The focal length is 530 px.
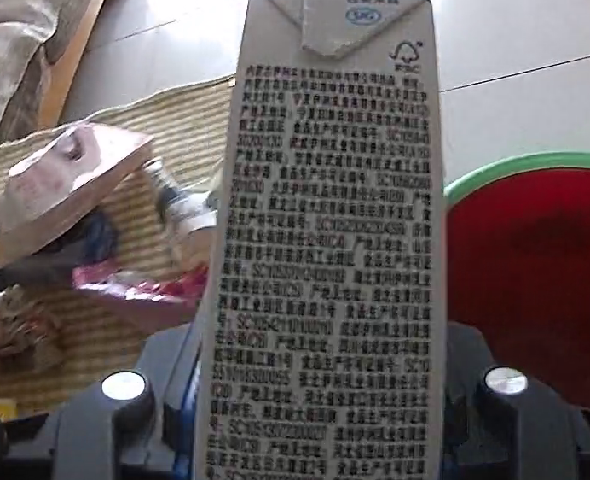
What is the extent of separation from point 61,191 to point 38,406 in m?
0.14

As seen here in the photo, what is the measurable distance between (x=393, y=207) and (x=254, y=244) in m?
0.02

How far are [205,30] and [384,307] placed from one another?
1431mm

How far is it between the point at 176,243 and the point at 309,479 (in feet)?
0.83

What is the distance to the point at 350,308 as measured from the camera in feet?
0.26

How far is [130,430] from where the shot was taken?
0.08 m

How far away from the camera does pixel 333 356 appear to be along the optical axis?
7.7 centimetres

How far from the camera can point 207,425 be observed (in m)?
0.07

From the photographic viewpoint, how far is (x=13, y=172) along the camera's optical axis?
0.28 meters

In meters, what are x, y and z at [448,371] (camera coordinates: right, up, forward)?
(0.027, -0.024, 0.089)

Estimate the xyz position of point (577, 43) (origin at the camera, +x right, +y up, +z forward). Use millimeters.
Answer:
(631, 416, 985)

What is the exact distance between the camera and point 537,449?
0.07 meters

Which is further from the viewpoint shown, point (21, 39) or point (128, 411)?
point (21, 39)

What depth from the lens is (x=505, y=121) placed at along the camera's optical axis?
920 mm

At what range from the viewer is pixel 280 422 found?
75 mm

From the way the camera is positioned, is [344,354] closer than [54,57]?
Yes

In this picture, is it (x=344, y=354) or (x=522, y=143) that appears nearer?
(x=344, y=354)

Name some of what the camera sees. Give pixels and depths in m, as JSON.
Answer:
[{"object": "milk carton", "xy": [327, 301], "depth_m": 0.079}]
